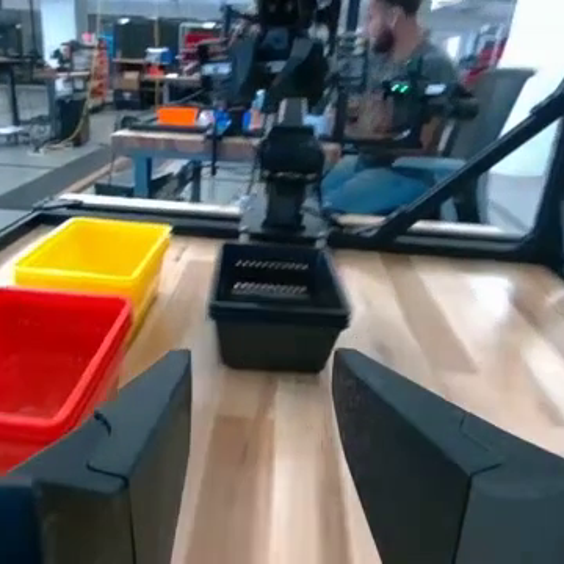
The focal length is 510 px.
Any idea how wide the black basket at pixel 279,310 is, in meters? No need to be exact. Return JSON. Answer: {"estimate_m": 0.11}
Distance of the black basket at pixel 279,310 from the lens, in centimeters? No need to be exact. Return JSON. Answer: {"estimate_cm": 40}
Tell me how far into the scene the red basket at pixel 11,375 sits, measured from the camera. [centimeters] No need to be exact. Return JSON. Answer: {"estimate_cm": 39}
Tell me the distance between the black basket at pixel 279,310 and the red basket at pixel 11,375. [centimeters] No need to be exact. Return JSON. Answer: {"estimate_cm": 21}
